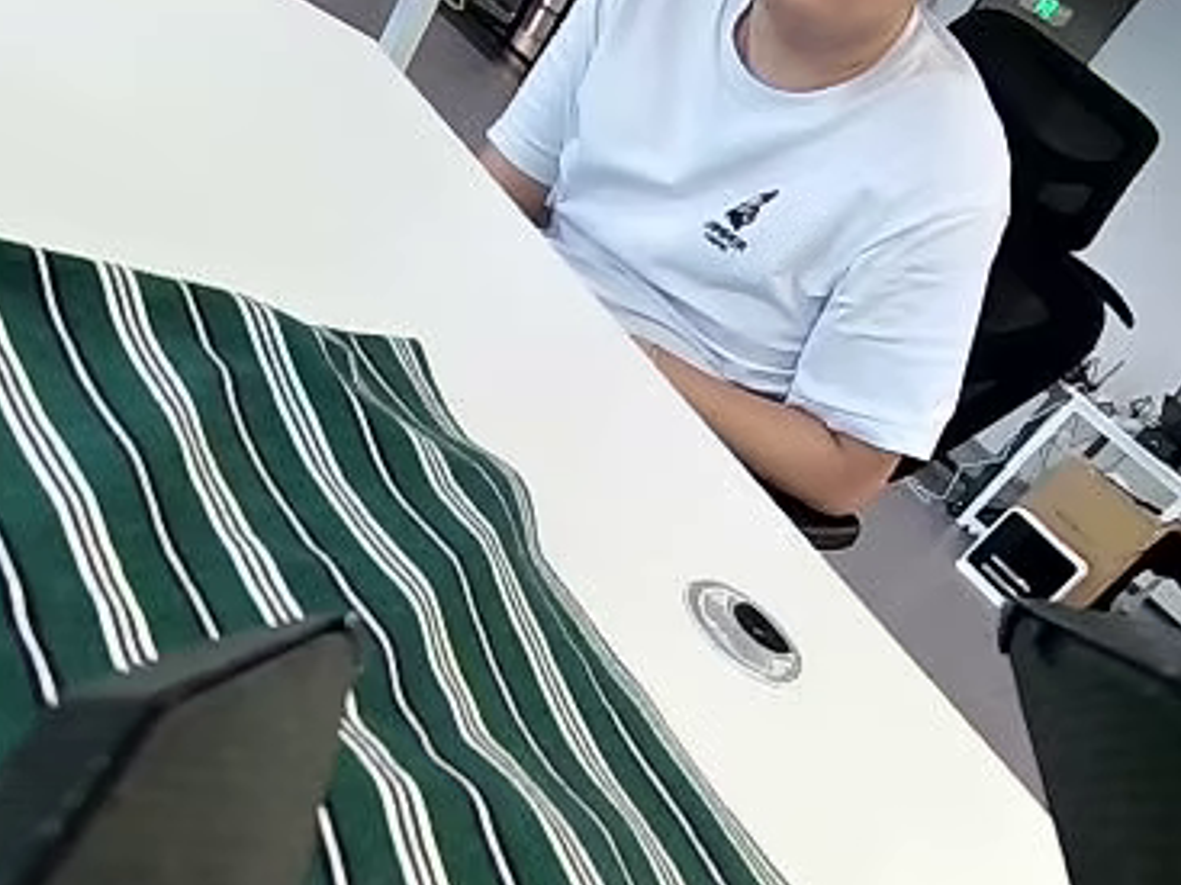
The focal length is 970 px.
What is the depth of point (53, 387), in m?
0.252
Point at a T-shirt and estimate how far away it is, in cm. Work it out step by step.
Location: (799, 239)
Opposite edges: (540, 54), (987, 277)
Apparent size = √((987 - 540)² + (277 - 54)²) = 500 px
Actual size ≈ 45.9 cm
Depth = focal length · actual size / apparent size = 970 · 45.9 / 500 = 89.0 cm
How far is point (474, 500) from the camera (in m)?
0.331
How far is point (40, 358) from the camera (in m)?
0.258
